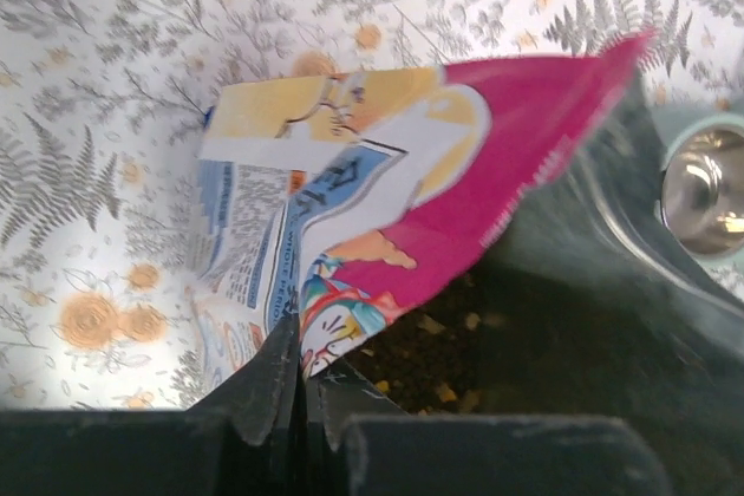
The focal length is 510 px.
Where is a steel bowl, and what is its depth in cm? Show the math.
Position in the image: (715, 184)
Endpoints: (715, 126), (715, 256)
Span in pixels = 256 - 126 = 130 px
Actual span ~ 11.7 cm
Distance = focal length * actual span / span in pixels = 510 * 11.7 / 130 = 45.9 cm
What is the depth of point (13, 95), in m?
0.366
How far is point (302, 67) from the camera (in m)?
0.405
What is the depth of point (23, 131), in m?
0.370
